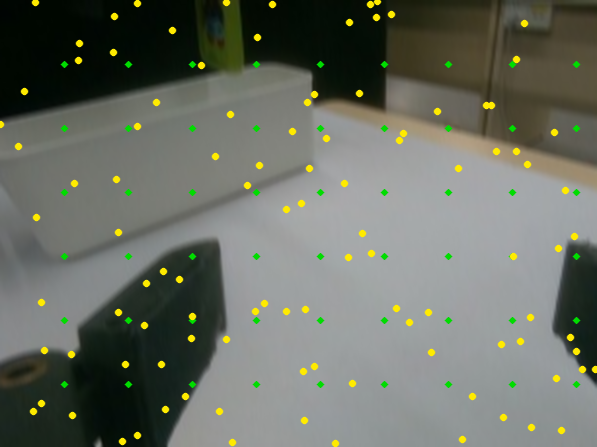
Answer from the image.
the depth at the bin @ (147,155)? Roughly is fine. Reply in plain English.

Roughly 13 inches.

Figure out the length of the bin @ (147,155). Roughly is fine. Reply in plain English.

10 inches or so.

